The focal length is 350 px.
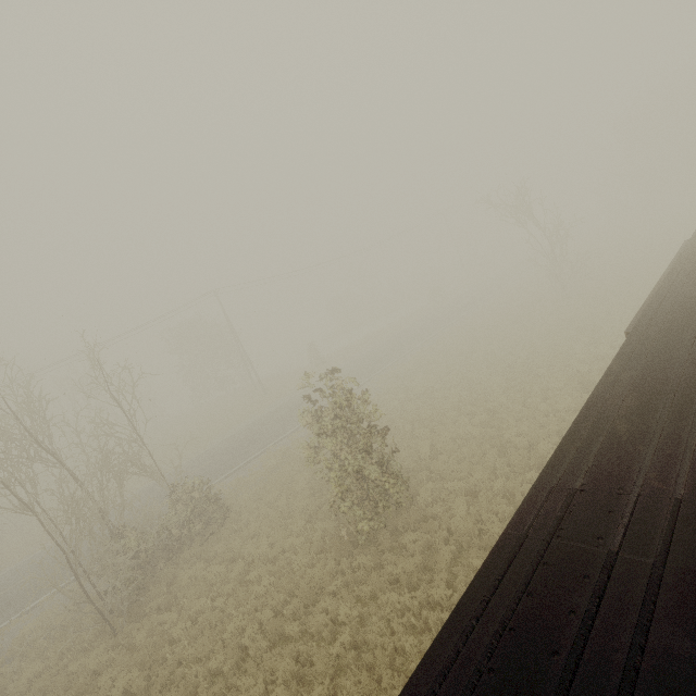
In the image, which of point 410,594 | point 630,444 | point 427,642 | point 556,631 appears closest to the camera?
point 556,631

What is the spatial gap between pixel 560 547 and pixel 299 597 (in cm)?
1016

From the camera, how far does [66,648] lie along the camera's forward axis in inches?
493

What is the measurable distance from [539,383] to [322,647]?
1411cm

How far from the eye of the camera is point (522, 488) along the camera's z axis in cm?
1105

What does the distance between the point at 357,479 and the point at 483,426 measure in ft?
25.8

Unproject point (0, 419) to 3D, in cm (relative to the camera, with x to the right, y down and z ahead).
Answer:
(-1303, 267, 1305)

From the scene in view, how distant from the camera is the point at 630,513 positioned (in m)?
3.11

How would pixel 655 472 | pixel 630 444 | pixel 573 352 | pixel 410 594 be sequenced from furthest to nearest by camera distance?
pixel 573 352 → pixel 410 594 → pixel 630 444 → pixel 655 472

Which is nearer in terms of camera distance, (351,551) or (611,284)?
(351,551)

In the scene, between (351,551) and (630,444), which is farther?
(351,551)

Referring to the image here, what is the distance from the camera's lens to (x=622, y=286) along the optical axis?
25359 mm

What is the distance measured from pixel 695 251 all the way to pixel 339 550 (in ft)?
44.9

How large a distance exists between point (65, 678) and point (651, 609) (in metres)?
16.6

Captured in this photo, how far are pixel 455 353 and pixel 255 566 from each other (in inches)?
749

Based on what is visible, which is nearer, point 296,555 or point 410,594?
point 410,594

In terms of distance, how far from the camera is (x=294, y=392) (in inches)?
1348
